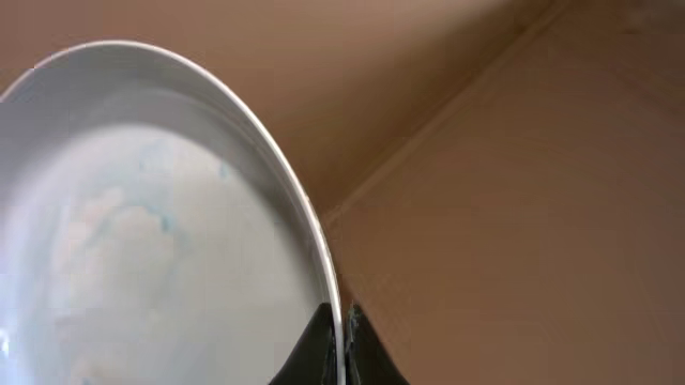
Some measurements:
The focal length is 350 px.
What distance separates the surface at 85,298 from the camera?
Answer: 14.1 cm
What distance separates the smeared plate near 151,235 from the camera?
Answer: 13.1 cm
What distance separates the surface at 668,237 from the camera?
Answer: 50.5 cm
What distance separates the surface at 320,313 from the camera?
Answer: 8.3 cm
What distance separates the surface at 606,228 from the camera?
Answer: 55.0 cm
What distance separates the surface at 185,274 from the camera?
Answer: 12.7 cm
